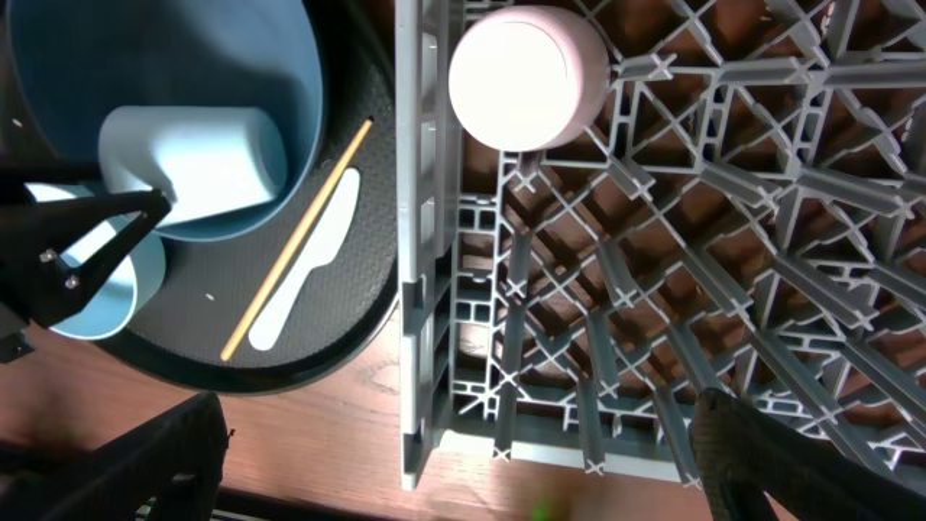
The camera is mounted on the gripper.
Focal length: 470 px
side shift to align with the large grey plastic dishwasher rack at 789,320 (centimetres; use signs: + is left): -20.6
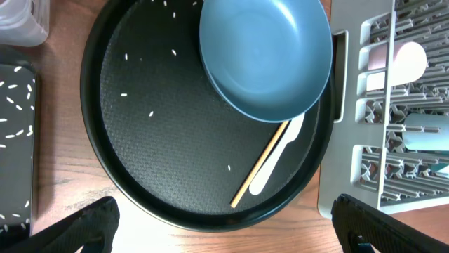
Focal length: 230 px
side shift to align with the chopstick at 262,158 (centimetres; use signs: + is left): -5.5
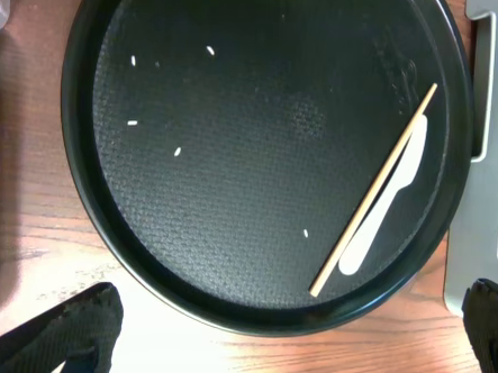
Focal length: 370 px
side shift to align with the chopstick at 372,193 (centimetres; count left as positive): -7.4
